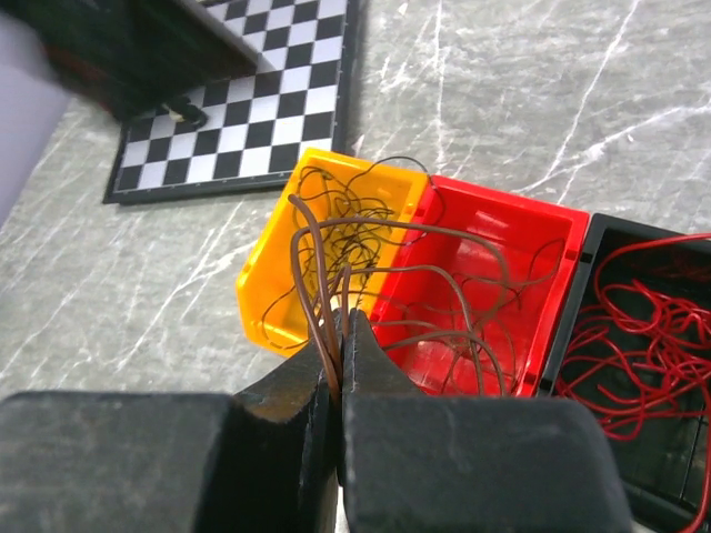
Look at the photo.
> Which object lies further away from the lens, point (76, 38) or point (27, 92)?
point (27, 92)
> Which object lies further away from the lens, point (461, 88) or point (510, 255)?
point (461, 88)
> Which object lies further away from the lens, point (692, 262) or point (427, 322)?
point (427, 322)
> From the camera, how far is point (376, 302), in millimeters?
324 mm
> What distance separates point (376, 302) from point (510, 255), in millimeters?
138 mm
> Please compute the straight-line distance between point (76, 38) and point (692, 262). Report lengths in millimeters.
358 mm
